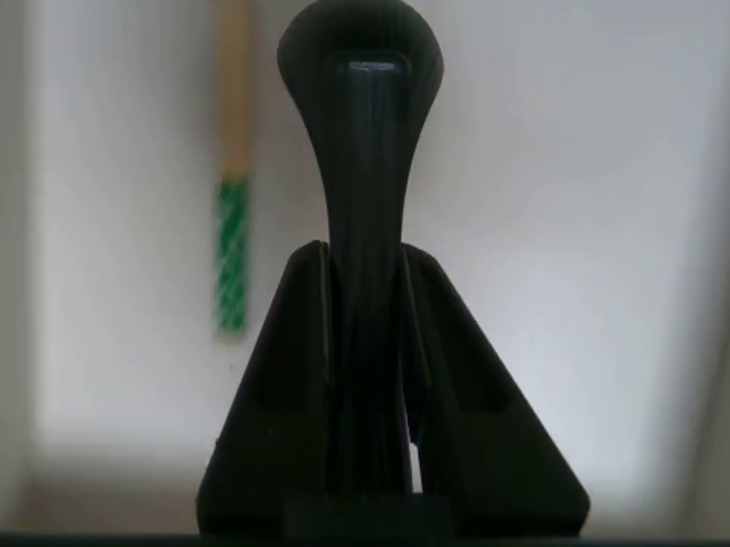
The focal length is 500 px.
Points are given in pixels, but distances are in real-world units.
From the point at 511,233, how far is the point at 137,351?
18.6 centimetres

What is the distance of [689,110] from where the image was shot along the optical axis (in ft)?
0.79

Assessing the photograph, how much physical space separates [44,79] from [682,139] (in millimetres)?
286

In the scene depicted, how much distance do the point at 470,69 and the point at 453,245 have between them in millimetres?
80

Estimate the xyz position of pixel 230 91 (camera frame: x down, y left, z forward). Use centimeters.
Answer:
(-7.8, 5.8, 21.0)

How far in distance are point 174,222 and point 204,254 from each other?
2.0 cm

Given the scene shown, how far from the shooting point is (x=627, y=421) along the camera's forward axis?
0.845ft

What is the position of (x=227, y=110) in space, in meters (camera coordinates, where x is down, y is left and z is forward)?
(-0.071, 0.060, 0.212)

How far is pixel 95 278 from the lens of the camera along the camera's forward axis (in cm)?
22.2

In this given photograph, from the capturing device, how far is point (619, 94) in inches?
9.29

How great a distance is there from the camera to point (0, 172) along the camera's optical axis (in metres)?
0.19

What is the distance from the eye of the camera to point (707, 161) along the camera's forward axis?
243mm

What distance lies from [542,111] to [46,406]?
27.4 centimetres

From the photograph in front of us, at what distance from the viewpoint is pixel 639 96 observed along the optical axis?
0.24 m

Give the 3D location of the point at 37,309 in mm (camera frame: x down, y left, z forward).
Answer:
(17, 153, 220)

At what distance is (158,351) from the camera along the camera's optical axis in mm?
232

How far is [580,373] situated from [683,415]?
2.25 inches

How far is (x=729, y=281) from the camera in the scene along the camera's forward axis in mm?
246
